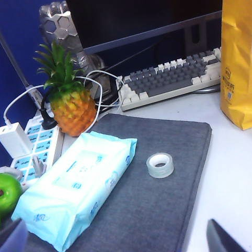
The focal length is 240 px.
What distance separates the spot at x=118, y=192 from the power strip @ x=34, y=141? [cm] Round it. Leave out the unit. 28
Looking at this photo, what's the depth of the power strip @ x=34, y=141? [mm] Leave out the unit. 582
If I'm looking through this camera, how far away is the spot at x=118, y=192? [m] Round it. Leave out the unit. 0.40
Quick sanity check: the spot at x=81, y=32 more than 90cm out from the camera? No.
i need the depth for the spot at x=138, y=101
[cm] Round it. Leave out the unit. 62
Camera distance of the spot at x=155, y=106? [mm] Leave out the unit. 632
